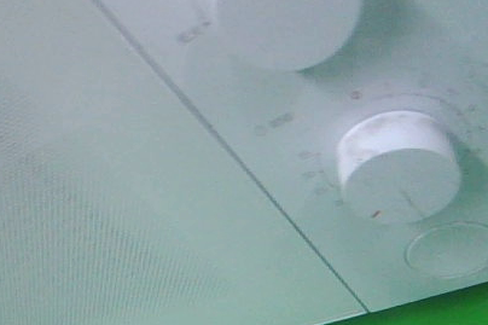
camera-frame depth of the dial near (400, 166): 18.8 centimeters
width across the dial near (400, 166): 3.6 centimeters
